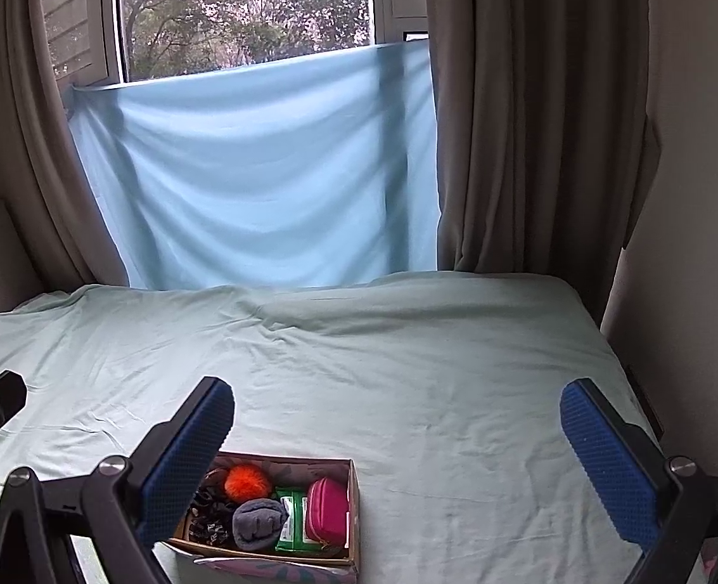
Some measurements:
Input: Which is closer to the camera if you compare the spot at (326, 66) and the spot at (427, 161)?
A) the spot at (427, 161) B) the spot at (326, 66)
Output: B)
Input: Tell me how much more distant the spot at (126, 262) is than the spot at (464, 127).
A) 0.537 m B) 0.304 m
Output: A)
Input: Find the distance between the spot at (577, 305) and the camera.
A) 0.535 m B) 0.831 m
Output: B)
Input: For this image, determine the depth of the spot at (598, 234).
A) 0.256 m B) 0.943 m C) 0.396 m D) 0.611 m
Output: B)
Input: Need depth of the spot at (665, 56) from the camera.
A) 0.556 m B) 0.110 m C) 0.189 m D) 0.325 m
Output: A)
